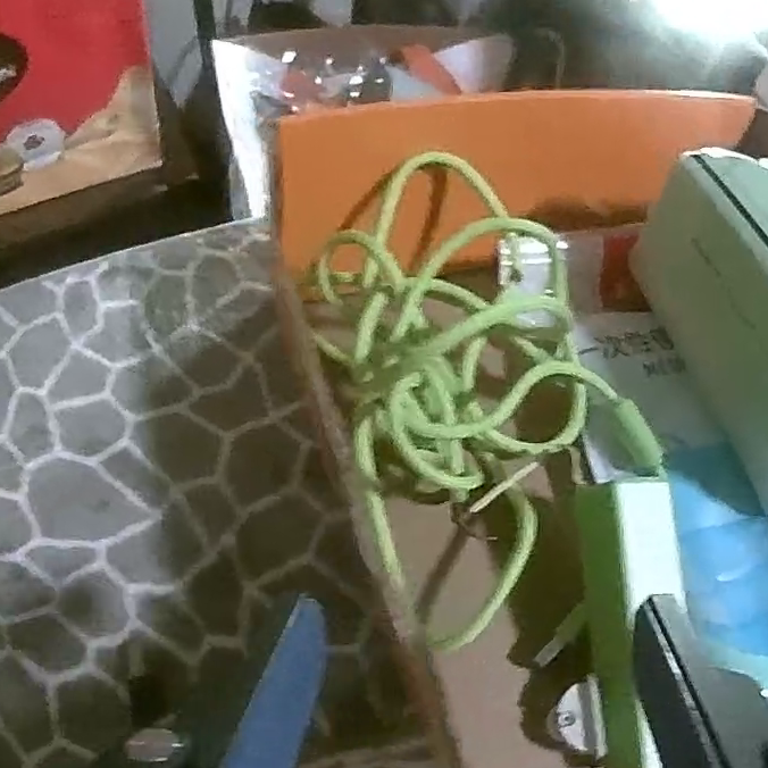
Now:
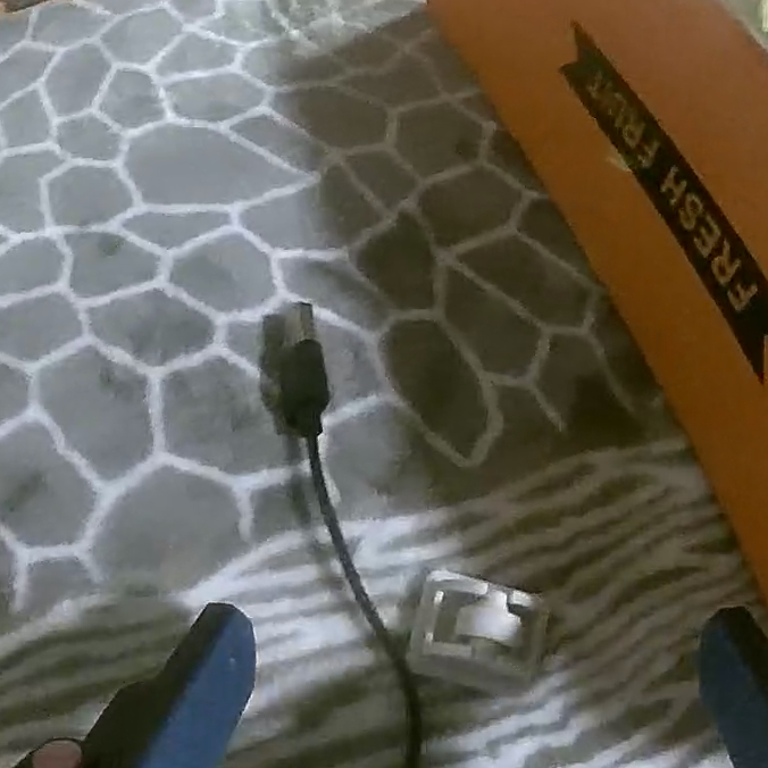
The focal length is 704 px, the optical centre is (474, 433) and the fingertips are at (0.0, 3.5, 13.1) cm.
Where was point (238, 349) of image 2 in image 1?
[102, 668]
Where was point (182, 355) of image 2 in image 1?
[67, 668]
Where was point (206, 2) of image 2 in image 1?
[89, 311]
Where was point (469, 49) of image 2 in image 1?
[296, 361]
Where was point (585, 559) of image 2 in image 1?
out of view
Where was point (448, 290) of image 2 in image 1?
[250, 620]
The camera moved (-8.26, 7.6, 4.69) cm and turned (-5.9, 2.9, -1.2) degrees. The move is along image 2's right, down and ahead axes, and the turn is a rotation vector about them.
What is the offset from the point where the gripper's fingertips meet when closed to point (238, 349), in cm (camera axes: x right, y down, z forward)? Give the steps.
Same point in image 1: (102, 668)
Lens distortion: too large to triangulate
Depth by eye ≈ 16.1 cm
Right of the camera ≈ -5.6 cm
Down from the camera ≈ -2.0 cm
Offset = (right, down, depth) - fingertips = (-5.6, -2.0, 16.1) - (0.0, 3.5, 13.1) = (-5.6, -5.5, 3.0) cm
Is that point where the fingertips would close? no
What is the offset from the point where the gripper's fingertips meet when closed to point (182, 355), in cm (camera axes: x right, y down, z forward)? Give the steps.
Same point in image 1: (67, 668)
Lens distortion: too large to triangulate
Depth by eye ≈ 15.7 cm
Right of the camera ≈ -7.0 cm
Down from the camera ≈ -1.9 cm
Offset = (right, down, depth) - fingertips = (-7.0, -1.9, 15.7) - (0.0, 3.5, 13.1) = (-7.0, -5.4, 2.6) cm
Is that point where the fingertips would close? no
